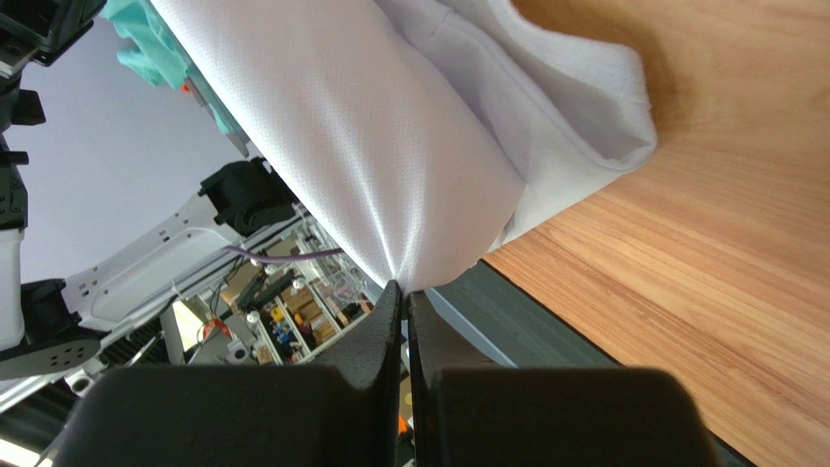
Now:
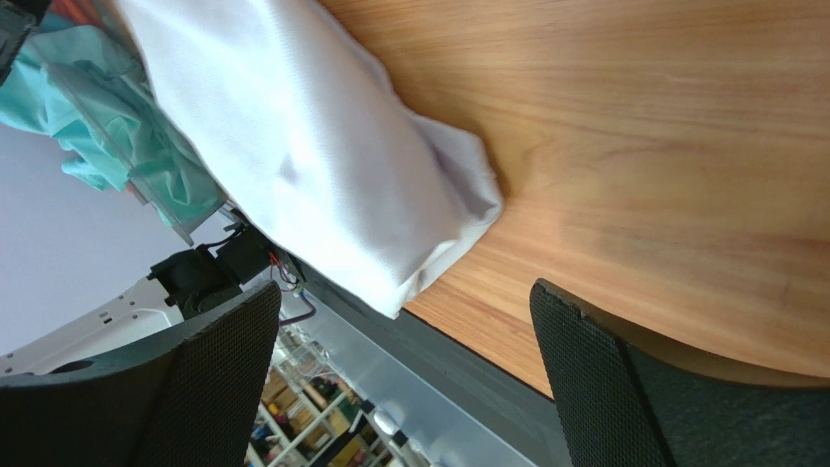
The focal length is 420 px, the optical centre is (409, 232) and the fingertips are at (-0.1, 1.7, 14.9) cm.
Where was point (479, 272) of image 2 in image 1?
[622, 242]
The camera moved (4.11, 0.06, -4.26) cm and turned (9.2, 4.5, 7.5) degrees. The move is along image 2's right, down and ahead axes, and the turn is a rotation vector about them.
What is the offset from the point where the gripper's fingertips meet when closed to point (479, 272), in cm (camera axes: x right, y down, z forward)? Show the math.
Match in image 1: (622, 242)
Lens distortion: small
Corrected for the turn = (622, 242) rotated by (-9.2, -4.5, -7.5) degrees = (588, 283)
Parallax in x = 588 - 479 = 109 px
Pixels from centre = 588 - 409 = 179 px
Depth = (focal length × move right - pixels from centre × move ahead) / parallax = (420 × 4.11 - 179 × (-4.26)) / 109 = (1726.2 - (-762.54)) / 109 = 2488.74 / 109 = 22.8 cm
Right of the camera = (x - centre x) × depth / focal length = (479 - 409) × 22.8 / 420 = 3.8 cm
Down from the camera = (y - centre y) × depth / focal length = (272 - 232) × 22.8 / 420 = 2.2 cm
From the fingertips = (right, down, depth) - fingertips = (3.8, 2.2, 22.8) - (-0.1, 1.7, 14.9) = (3.9, 0.5, 7.9) cm
Between the fingers? no
